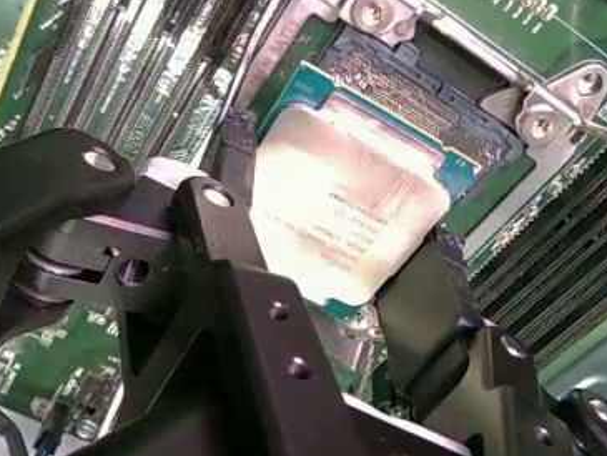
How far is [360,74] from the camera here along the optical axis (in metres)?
0.148

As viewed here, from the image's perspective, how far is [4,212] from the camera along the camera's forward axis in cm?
8.2

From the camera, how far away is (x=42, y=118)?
0.154m

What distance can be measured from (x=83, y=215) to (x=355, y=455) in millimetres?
53

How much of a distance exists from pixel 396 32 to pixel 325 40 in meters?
0.015

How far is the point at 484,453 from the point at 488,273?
0.311ft

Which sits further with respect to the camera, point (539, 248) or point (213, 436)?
point (539, 248)

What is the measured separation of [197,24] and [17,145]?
2.37 inches

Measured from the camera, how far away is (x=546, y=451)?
0.293ft

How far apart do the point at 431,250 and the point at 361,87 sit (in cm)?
3.9

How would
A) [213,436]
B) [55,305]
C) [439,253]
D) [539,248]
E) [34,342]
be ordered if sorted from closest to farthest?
[213,436] < [55,305] < [439,253] < [539,248] < [34,342]

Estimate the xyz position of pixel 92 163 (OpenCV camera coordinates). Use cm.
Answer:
(-3.3, -1.0, 10.1)

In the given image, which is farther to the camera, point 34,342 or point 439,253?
point 34,342

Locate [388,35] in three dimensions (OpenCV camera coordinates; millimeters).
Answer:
(18, -41, 143)

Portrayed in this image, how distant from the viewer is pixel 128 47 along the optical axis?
0.146 meters

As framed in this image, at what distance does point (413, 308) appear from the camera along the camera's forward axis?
0.143 m

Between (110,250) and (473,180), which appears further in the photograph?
(473,180)

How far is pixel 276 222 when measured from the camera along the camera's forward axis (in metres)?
0.147

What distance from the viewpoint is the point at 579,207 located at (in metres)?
0.165

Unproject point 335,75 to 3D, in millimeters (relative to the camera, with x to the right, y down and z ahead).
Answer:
(7, -34, 148)

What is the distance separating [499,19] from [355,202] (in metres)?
0.049

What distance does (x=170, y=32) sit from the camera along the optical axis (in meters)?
0.144

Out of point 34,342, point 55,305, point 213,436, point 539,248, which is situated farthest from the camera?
point 34,342
